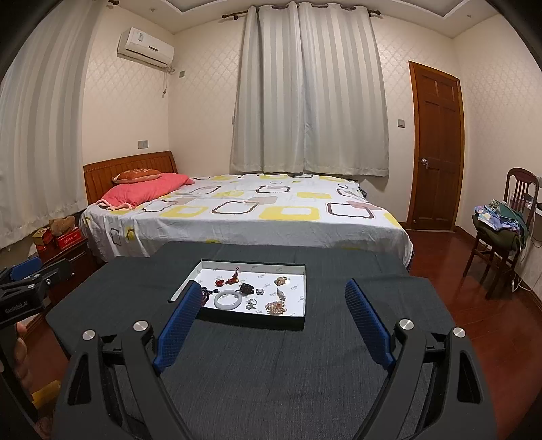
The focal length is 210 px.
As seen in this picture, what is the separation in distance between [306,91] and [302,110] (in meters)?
0.218

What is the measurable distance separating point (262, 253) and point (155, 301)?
406 millimetres

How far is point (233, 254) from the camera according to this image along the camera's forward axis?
0.757 metres

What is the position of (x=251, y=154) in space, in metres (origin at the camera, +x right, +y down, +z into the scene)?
(-0.233, -0.763, 2.083)

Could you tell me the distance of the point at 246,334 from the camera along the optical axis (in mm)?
389

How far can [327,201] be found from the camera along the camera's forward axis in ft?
3.567

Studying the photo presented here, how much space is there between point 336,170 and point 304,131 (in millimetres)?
509

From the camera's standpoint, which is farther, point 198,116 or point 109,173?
point 198,116

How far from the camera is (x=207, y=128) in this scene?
2.113m

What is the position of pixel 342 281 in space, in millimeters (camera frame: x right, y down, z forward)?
(192, 152, 545)

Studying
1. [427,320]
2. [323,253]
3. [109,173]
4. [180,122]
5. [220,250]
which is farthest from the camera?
[180,122]

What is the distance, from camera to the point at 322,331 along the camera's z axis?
1.266 ft

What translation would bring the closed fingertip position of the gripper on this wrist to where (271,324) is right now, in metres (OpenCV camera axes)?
(-0.006, 0.169, 0.277)

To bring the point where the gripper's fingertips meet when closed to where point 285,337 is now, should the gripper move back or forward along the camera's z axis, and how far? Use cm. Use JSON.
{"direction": "forward", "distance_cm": 24.8}

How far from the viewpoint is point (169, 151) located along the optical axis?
2.239m

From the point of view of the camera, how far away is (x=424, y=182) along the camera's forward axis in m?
1.863

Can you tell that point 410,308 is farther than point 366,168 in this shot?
No

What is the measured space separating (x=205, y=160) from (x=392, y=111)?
7.130 ft

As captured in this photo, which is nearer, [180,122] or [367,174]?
[367,174]

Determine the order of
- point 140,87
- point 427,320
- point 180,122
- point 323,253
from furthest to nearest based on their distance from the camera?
point 180,122, point 140,87, point 323,253, point 427,320

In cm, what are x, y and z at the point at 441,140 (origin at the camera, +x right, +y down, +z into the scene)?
(191.1, -99.4, 163.8)

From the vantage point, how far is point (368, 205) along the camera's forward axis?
1025mm

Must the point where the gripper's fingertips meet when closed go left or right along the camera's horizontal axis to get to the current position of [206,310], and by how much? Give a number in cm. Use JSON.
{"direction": "left", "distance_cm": 15.0}

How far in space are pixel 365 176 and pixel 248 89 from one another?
1539 millimetres

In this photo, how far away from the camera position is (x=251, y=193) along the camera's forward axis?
4.417 feet

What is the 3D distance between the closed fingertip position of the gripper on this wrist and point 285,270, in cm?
46.8

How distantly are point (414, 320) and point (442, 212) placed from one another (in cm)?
238.3
